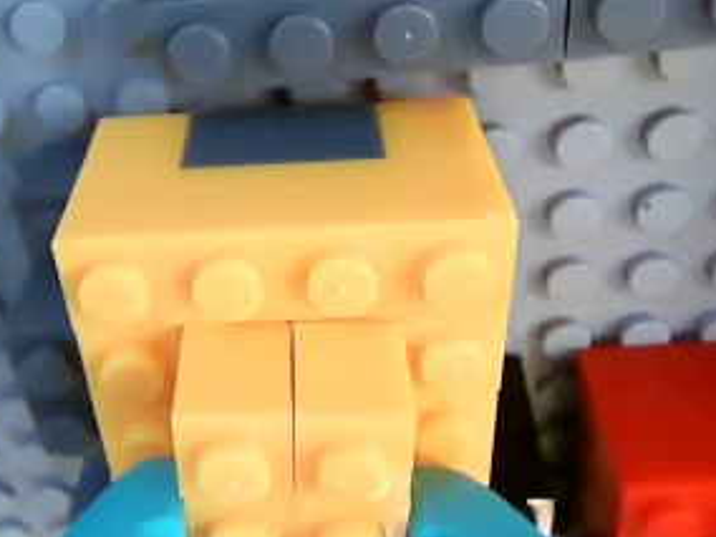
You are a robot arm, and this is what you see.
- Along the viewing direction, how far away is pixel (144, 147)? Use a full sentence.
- In camera coordinates, pixel (144, 147) has a depth of 68 mm.
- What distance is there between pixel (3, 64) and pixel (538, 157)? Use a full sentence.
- The vector from pixel (3, 64) to pixel (538, 157) has a length of 47 mm.
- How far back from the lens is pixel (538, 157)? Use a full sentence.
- The image puts pixel (538, 157) at a depth of 80 mm.
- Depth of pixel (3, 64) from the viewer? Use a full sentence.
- From where the picture was taken, pixel (3, 64) is about 73 mm away.
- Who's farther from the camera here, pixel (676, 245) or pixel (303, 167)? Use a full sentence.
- Of pixel (676, 245) and pixel (303, 167), the more remote from the camera is pixel (676, 245).
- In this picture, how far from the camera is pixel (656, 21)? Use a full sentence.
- The estimated depth of pixel (656, 21) from the camera is 63 mm.
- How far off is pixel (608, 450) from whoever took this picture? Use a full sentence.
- From where the picture was taken, pixel (608, 450) is about 83 mm away.
